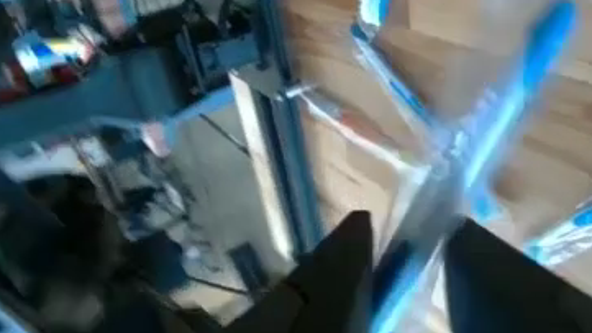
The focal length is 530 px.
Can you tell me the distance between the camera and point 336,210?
653mm

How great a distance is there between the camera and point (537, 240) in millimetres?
338

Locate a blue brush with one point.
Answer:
(497,118)

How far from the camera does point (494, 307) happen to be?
0.070 meters

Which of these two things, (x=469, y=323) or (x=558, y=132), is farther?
(x=558, y=132)

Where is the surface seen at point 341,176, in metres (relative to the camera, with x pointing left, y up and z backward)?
(-0.053, -0.011, -0.593)

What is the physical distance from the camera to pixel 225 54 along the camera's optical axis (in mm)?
513

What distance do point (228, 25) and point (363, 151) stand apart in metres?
0.179

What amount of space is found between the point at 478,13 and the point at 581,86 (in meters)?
0.080

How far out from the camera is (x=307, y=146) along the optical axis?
0.649 m

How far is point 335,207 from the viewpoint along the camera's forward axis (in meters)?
0.650

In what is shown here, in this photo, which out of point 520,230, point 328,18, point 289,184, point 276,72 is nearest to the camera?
point 520,230

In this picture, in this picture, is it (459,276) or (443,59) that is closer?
(459,276)

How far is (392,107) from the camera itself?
1.433 ft

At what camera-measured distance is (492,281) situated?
0.070m

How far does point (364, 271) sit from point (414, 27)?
321mm

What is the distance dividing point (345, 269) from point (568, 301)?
0.099ft

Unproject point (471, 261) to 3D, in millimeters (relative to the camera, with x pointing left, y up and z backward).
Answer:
(-27, -15, -79)
